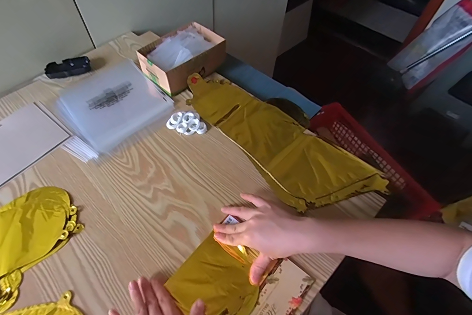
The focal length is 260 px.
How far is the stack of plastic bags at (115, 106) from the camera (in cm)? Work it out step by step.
Opposite edges: (73, 129), (149, 79)
Physical span ~ 21.4 cm
Span in the image = sqrt((149 - 73)**2 + (129 - 79)**2) = 91 px
Depth = focal length * physical span / span in the image = 260 * 21.4 / 91 = 61.1 cm
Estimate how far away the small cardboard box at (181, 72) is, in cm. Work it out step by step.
Opposite edges: (147, 77), (222, 37)
Physical span ~ 20.8 cm
Span in the image = sqrt((222 - 147)**2 + (77 - 37)**2) = 85 px
Depth = focal length * physical span / span in the image = 260 * 20.8 / 85 = 63.6 cm
